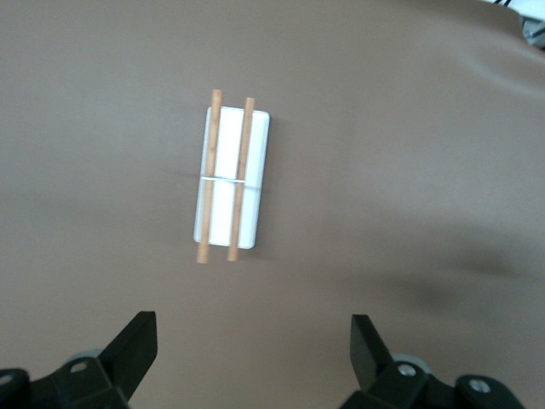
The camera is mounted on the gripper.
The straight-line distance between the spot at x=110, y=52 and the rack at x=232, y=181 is 33 centimeters.
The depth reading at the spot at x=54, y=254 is 59 centimeters.
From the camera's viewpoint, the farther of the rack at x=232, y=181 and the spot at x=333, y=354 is the spot at x=333, y=354.
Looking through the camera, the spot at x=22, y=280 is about 60 centimeters away.
